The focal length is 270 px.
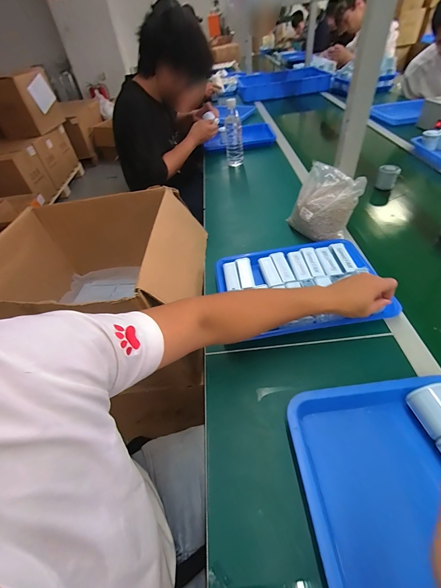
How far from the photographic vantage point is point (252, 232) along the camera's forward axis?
81.4cm

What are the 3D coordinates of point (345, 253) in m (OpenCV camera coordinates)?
(0.291, -0.095, 0.635)

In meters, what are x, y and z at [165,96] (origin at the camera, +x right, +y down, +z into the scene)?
(-0.232, -0.837, 1.154)

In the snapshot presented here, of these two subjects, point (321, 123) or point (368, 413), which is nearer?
point (368, 413)

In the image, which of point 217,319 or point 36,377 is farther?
point 217,319

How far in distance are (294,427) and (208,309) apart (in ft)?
0.673

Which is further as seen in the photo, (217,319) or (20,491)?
(217,319)

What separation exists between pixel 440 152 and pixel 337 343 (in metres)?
0.999

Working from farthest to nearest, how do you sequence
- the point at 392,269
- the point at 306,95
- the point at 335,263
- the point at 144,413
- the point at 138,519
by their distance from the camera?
the point at 306,95 > the point at 392,269 > the point at 144,413 > the point at 335,263 > the point at 138,519

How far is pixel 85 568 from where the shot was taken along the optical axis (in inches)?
8.69

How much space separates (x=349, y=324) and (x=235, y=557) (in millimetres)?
382

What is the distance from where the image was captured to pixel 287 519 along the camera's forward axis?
0.338 m

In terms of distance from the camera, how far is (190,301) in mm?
398

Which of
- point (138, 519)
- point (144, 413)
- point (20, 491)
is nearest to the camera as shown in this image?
point (20, 491)

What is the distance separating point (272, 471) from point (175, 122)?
58.31 inches

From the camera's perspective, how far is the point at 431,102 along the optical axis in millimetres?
1156

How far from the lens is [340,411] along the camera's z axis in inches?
16.44

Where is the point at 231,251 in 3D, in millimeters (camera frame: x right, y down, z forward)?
(29, -116, 738)

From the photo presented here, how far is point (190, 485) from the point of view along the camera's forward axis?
0.491m

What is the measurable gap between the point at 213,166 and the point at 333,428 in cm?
106.9

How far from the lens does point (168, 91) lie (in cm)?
113.5

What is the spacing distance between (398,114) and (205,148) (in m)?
0.962

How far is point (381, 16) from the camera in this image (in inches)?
18.61
